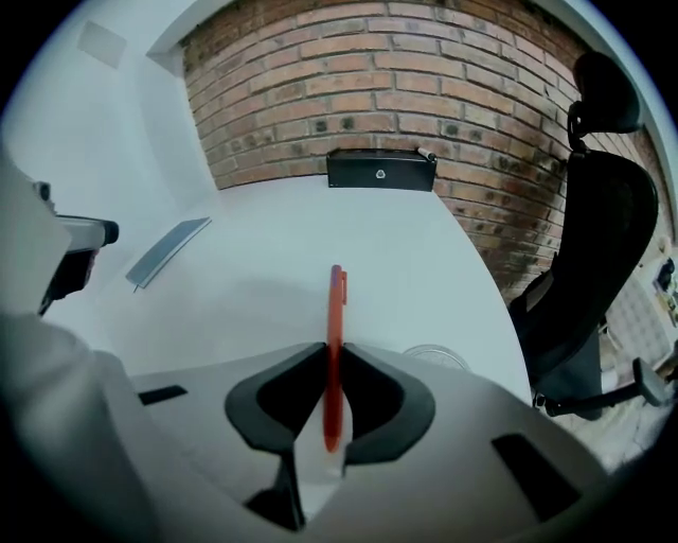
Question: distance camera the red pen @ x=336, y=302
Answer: Maybe 0.131m.

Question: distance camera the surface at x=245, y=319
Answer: Maybe 0.138m.

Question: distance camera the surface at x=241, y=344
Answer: Maybe 0.121m.

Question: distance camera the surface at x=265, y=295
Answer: Maybe 0.157m.

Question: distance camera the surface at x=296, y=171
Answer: Maybe 0.481m.

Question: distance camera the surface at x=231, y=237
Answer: Maybe 0.251m.

